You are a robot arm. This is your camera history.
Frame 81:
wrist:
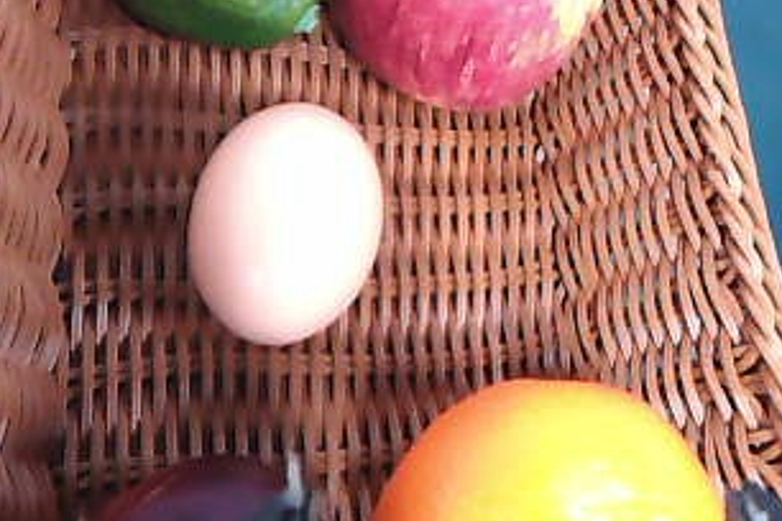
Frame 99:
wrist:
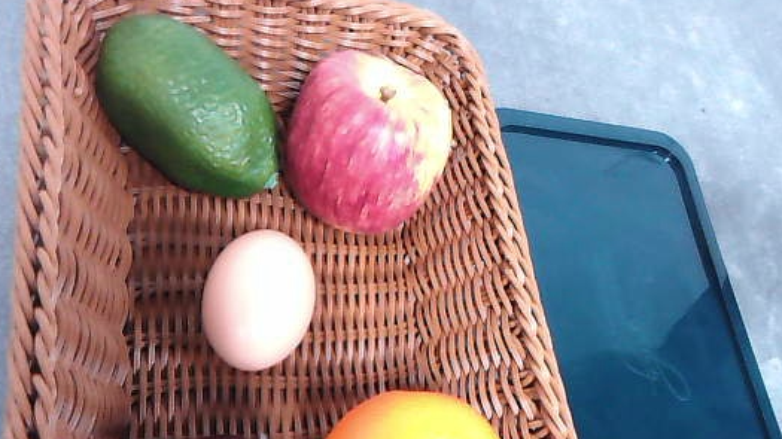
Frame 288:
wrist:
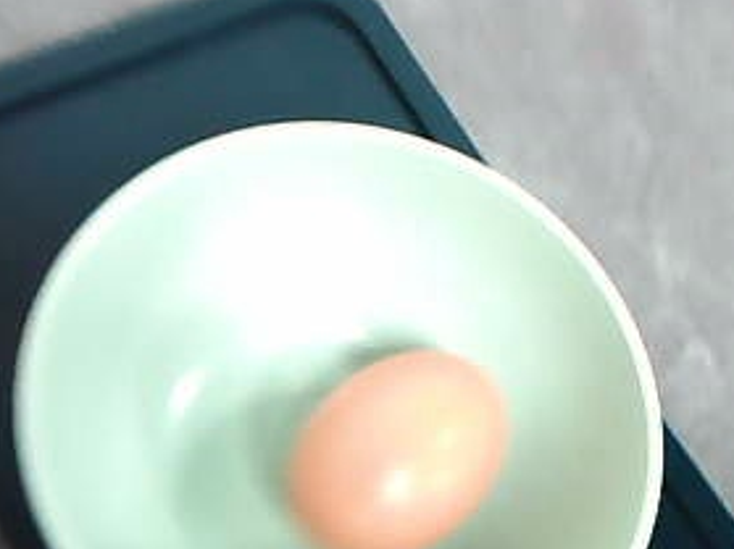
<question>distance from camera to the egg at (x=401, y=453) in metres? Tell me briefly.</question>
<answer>Roughly 0.277m.</answer>
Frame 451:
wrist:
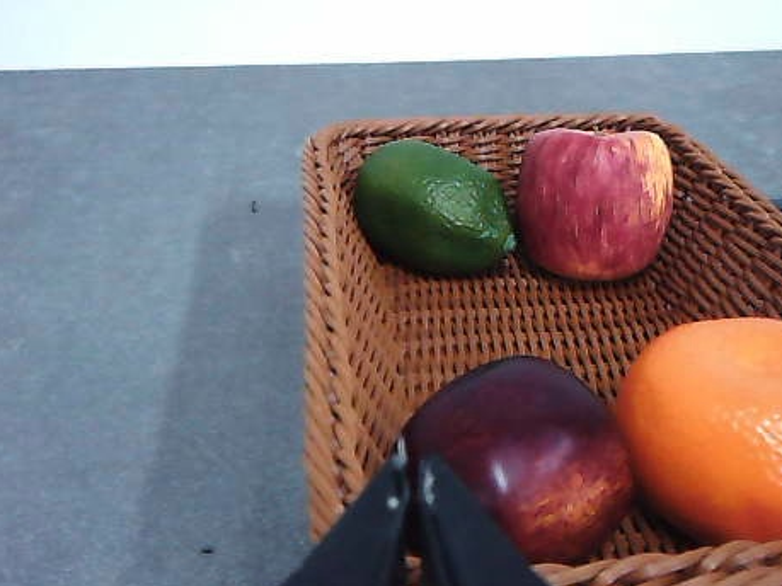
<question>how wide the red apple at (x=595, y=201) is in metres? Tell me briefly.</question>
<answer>0.068m or so.</answer>
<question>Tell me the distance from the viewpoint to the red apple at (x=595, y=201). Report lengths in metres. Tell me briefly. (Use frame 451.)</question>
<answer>Looks like 0.330m.</answer>
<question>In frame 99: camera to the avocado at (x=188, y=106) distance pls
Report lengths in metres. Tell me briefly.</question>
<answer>Roughly 0.264m.</answer>
